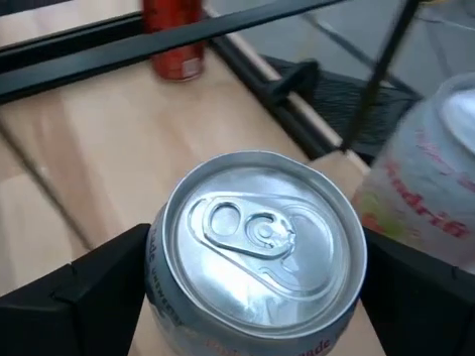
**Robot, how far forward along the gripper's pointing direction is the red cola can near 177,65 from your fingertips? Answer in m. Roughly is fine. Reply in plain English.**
Along where the gripper points, the separation between its tips and the red cola can near 177,65 is 0.28 meters.

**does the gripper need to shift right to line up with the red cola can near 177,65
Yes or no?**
No

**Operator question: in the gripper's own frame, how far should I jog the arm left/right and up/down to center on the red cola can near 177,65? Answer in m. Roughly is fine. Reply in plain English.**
To center the red cola can near 177,65 on the tool axis, the gripper moves 0.06 meters to the left and 0.05 meters up.

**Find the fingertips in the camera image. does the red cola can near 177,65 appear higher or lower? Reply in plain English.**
The red cola can near 177,65 is higher in the camera image.

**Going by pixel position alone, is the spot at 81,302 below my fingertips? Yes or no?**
Yes.

